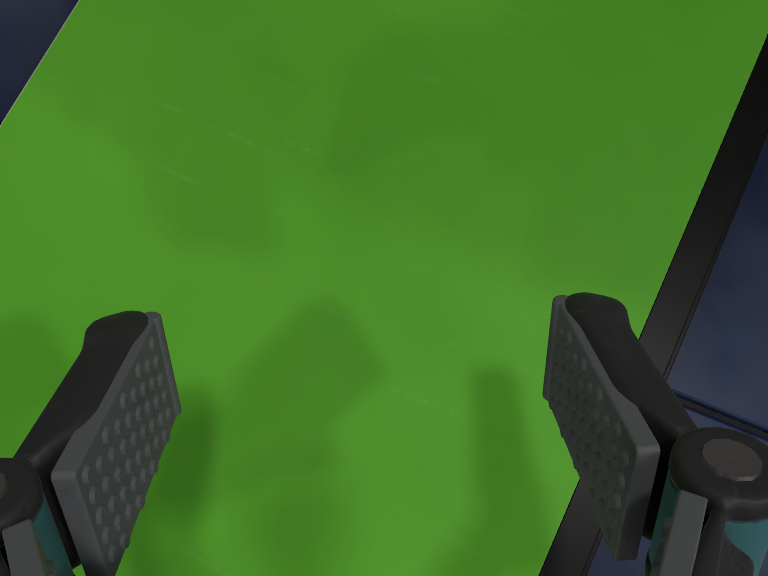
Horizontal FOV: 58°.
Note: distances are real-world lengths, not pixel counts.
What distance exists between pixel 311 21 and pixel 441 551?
0.590ft

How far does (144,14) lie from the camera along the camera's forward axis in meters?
0.253

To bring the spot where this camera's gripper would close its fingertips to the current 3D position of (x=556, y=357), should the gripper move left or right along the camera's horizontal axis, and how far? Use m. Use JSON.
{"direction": "right", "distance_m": 0.038}

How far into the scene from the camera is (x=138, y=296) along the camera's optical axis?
0.227m

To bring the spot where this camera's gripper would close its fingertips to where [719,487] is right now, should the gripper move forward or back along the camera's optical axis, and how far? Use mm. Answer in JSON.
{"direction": "back", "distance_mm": 45}

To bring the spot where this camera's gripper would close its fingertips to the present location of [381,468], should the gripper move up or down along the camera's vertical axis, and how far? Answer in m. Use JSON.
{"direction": "down", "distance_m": 0.037}

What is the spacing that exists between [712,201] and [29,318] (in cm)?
22.2

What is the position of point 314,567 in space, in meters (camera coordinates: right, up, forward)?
(-0.020, -0.081, 0.201)

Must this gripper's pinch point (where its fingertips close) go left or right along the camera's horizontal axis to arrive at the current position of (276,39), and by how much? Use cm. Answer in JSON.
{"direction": "left", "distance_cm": 3.3}

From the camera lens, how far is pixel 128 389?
118 mm

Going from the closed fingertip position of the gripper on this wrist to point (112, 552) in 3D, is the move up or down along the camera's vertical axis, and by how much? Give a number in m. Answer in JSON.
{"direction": "down", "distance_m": 0.024}

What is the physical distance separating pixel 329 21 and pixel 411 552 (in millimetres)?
177

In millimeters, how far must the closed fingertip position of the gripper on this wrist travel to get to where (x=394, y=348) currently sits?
79

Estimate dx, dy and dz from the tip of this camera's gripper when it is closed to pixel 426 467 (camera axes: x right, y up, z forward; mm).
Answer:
(17, -36, 69)

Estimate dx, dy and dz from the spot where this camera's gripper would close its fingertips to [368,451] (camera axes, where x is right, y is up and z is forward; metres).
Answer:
(0.000, -0.032, 0.072)

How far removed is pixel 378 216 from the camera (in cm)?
22.5

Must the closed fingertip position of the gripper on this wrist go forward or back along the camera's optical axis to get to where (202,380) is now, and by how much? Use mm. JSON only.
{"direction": "forward", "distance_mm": 83}

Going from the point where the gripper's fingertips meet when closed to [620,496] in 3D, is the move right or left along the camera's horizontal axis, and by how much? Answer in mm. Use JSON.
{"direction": "right", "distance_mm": 41}

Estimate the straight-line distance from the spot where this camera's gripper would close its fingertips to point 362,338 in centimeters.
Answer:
8.0

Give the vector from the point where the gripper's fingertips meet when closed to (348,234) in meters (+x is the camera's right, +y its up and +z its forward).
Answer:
(-0.007, 0.034, 0.089)
